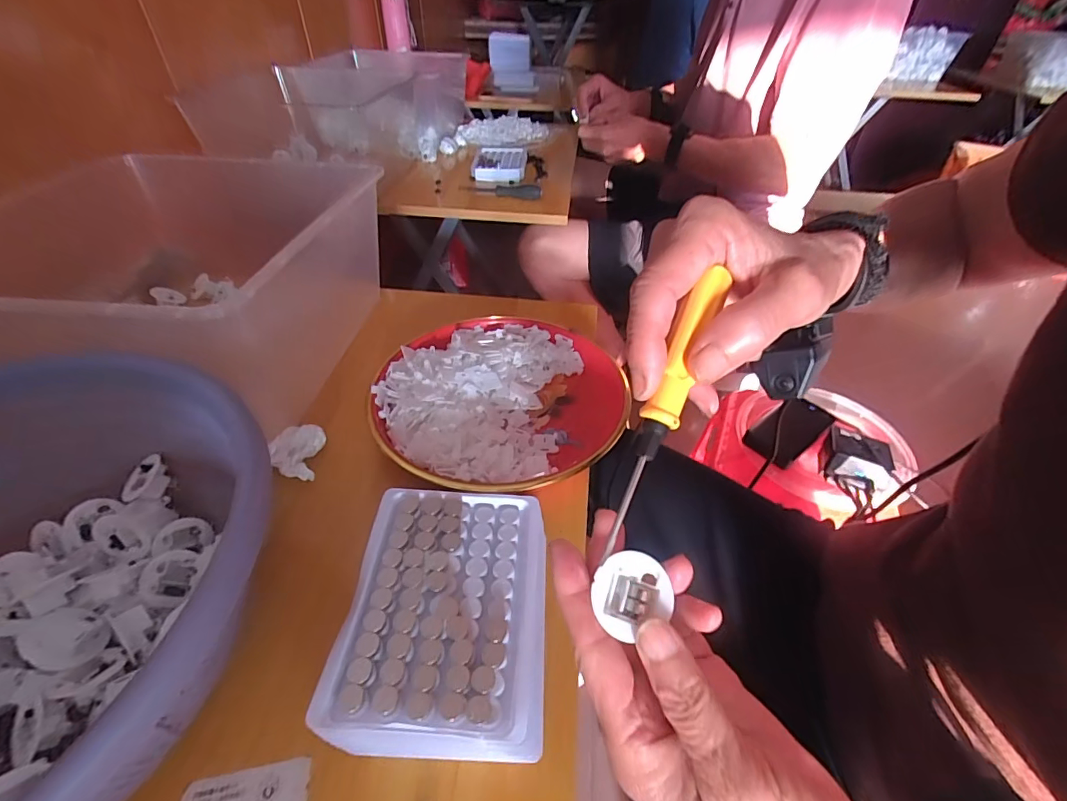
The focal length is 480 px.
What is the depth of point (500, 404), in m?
0.41
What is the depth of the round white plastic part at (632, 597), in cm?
19.5
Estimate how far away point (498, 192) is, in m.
0.79
